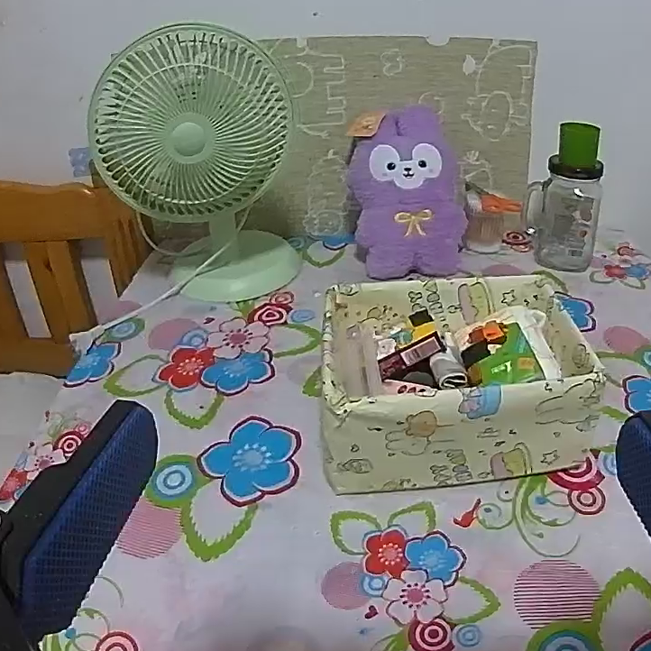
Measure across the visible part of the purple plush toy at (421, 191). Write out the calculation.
Actual size ~ 13.8 cm
Edge pixels: (353, 201), (460, 186)
Size in pixels = sqrt((460 - 353)**2 + (201 - 186)**2) = 108 px
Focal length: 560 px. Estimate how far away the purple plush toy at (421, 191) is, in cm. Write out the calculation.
Distance from the camera = focal length * actual size / size in pixels = 560 * 13.8 / 108 = 71.6 cm
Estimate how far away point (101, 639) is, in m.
0.256
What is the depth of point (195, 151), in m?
0.525
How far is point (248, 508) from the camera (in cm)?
37.5
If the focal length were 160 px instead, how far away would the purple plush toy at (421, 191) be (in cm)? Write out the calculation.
Distance from the camera = focal length * actual size / size in pixels = 160 * 13.8 / 108 = 20.4 cm
